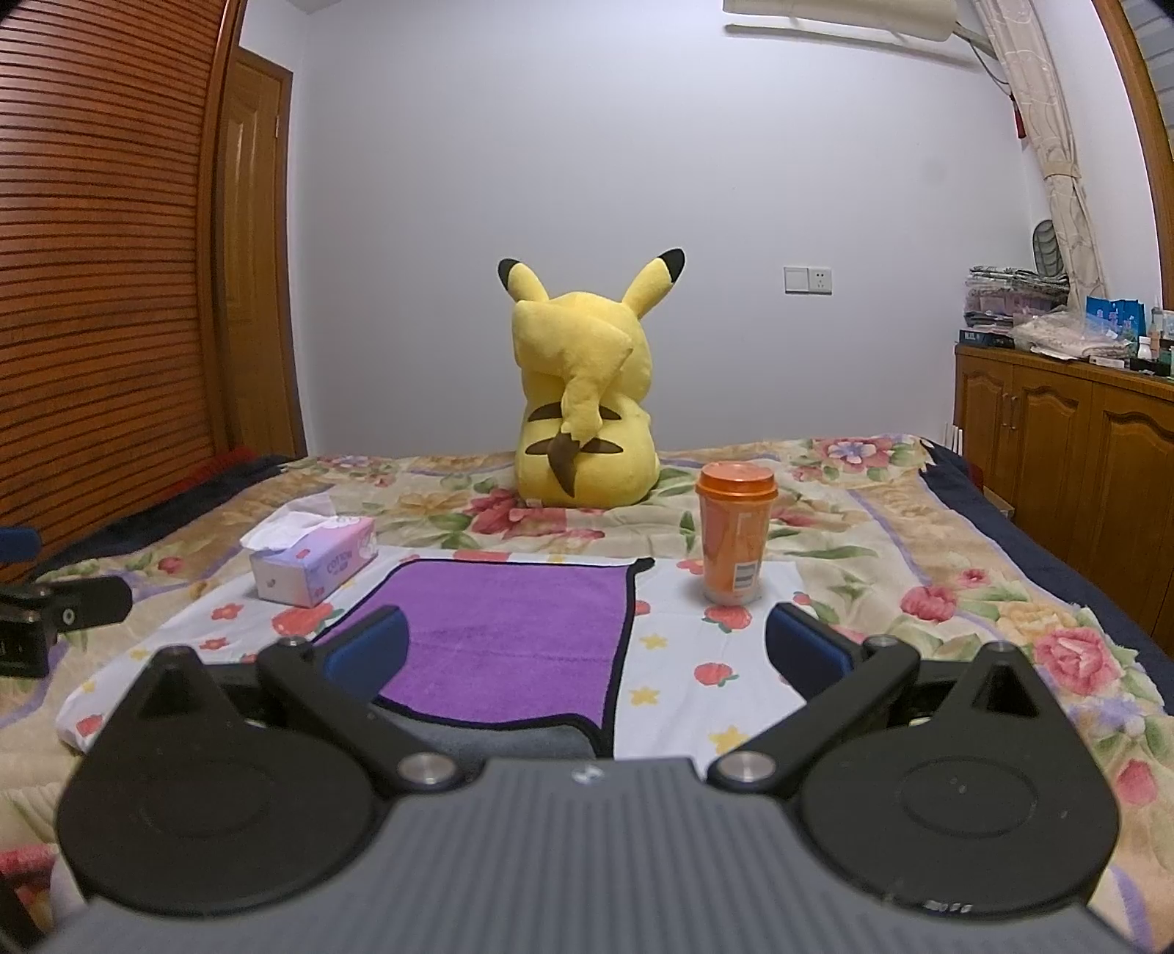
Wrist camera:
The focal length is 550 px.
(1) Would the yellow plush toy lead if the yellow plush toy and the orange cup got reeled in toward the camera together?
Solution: No
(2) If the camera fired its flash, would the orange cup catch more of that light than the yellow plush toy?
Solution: Yes
